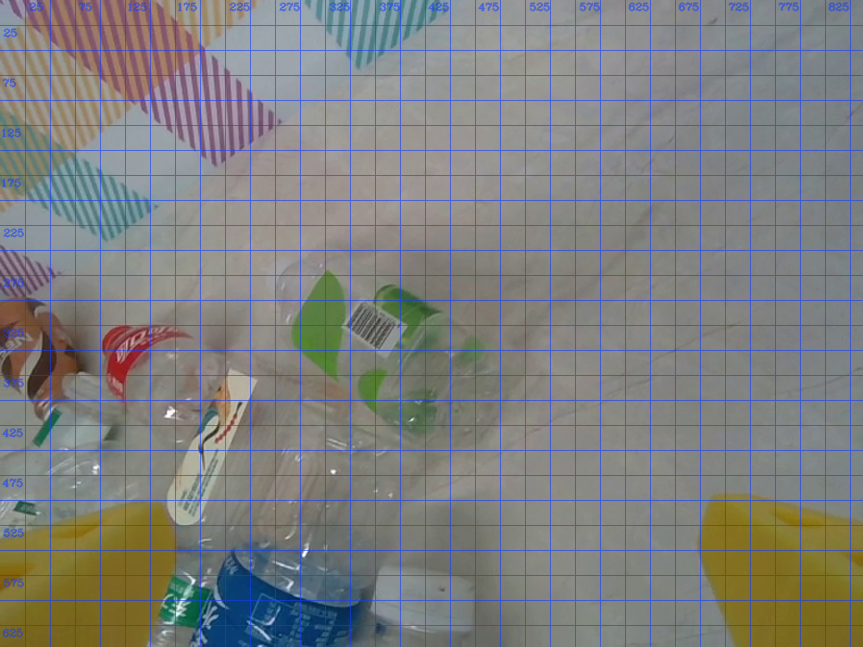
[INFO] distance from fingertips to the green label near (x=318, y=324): 176mm
